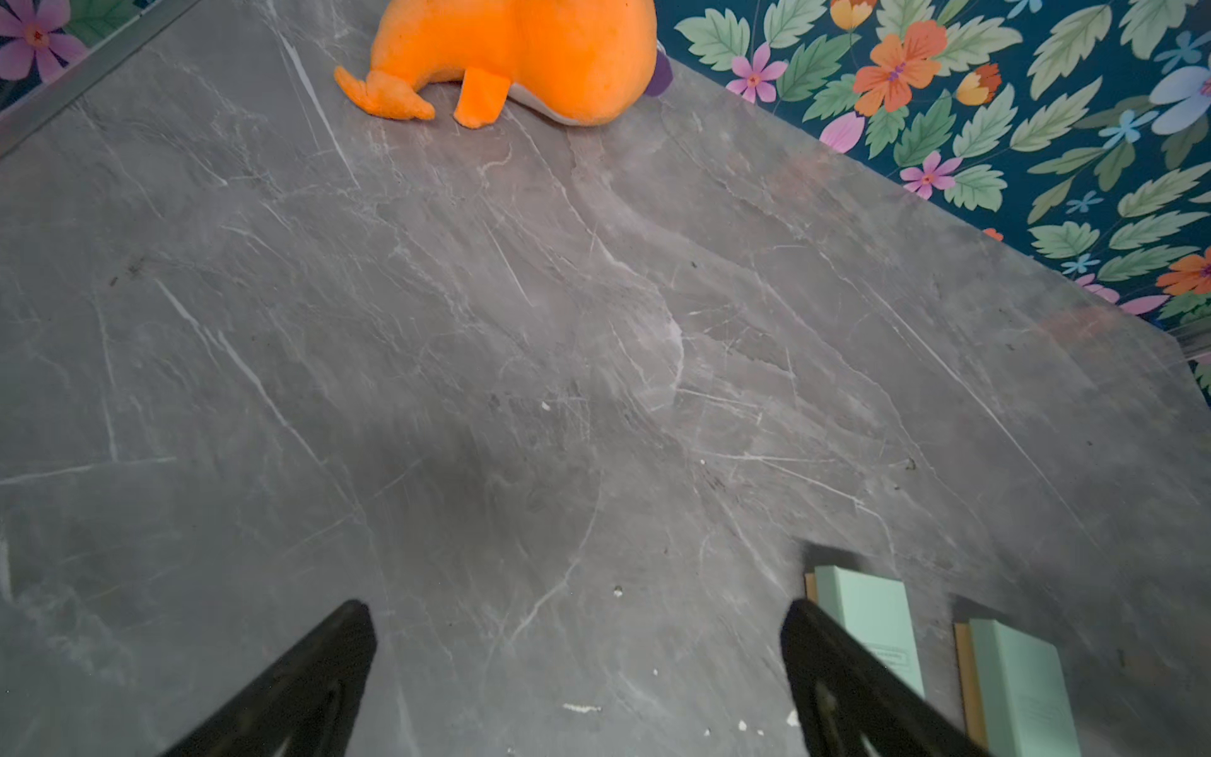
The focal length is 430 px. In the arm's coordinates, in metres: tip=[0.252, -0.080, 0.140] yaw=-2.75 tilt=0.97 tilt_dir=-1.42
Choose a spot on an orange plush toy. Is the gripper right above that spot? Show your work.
Orange plush toy: at (565, 56)
Spot straight below the gripper: (497, 615)
Gap right in the picture ~ 0.007 m
Gap up in the picture ~ 0.316 m
Picture right, in the arm's axes = (cos(yaw), sin(yaw)) = (cos(-2.75), sin(-2.75)) = (-0.924, -0.382)
Picture up, in the arm's axes = (-sin(yaw), cos(yaw)) = (0.382, -0.924)
Move = gap right * picture right + gap up * picture up = 0.007 * (-0.924, -0.382) + 0.316 * (0.382, -0.924) = (0.114, -0.295) m
Goal = tip + move = (0.252, -0.080) + (0.114, -0.295) = (0.366, -0.375) m
Length of the move = sqrt(0.114**2 + (-0.295)**2) = 0.316 m
Lined up (within 0.02 m)? 0.316 >= 0.02, so no
